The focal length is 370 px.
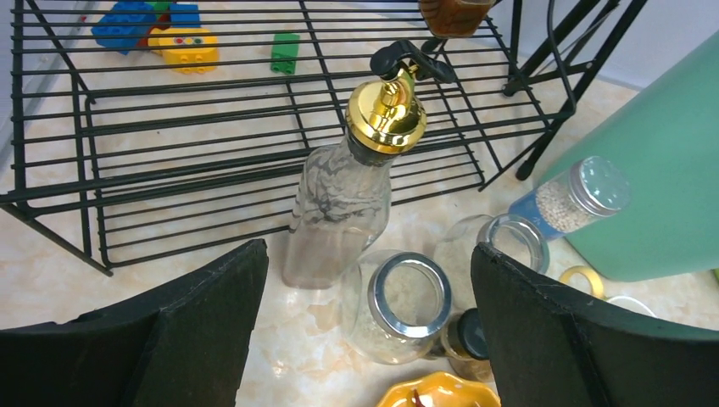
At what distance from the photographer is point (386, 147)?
153mm

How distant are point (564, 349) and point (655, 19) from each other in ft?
2.45

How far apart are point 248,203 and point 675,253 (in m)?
0.46

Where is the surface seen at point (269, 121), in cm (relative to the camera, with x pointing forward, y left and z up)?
(44.1, 11.6, 9.9)

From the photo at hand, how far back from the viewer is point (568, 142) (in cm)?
57.0

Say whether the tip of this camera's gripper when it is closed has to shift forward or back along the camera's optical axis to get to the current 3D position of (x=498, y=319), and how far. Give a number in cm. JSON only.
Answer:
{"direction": "back", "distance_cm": 3.3}

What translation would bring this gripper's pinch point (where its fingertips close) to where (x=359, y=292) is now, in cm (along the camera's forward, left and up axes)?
(16.0, 0.5, -5.5)

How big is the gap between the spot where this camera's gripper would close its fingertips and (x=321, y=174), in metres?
0.07

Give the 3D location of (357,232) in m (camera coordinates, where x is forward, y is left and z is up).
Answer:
(0.225, 0.005, -0.018)

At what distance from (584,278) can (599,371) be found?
15.06 inches

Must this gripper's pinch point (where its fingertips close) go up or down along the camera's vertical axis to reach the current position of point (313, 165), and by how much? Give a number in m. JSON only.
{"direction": "up", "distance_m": 0.041}

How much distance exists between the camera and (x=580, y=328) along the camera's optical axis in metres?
0.07

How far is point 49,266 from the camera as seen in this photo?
325 millimetres

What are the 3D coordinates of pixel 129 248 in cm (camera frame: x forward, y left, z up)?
(34.7, 22.6, -4.2)

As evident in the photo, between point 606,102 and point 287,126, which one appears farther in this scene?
point 606,102

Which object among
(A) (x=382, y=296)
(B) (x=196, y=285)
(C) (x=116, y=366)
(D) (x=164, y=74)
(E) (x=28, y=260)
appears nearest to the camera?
(C) (x=116, y=366)

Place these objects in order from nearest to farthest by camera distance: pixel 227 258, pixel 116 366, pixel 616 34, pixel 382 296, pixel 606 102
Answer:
pixel 116 366 → pixel 227 258 → pixel 382 296 → pixel 616 34 → pixel 606 102

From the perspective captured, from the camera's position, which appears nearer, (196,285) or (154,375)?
(154,375)

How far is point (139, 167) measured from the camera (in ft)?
1.25

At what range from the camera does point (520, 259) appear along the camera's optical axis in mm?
337

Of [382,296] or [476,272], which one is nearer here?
[476,272]

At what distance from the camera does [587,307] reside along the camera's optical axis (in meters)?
0.08

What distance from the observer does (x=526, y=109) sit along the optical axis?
0.57 m

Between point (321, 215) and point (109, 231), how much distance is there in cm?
25.7

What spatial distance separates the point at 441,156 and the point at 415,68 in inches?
14.48

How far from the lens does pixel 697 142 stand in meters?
0.31

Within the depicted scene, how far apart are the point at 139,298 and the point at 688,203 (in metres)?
0.44
